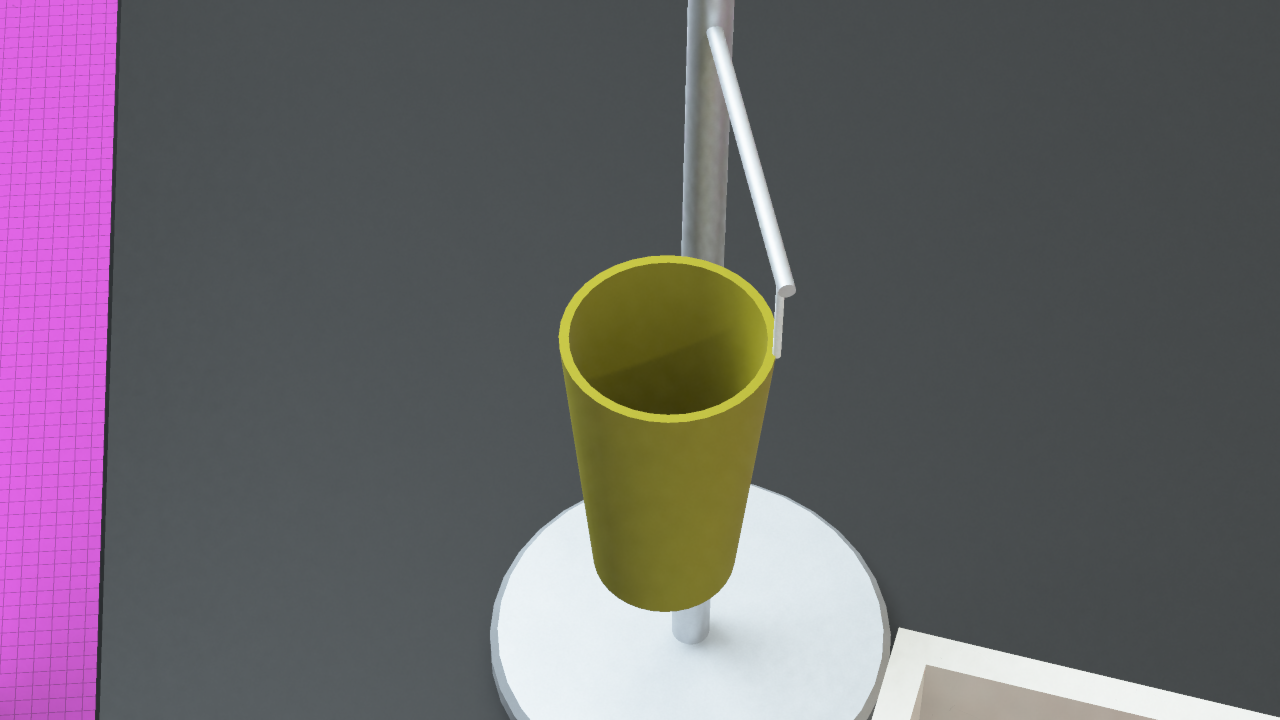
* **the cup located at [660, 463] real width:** 2 in
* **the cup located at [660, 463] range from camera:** 41 in
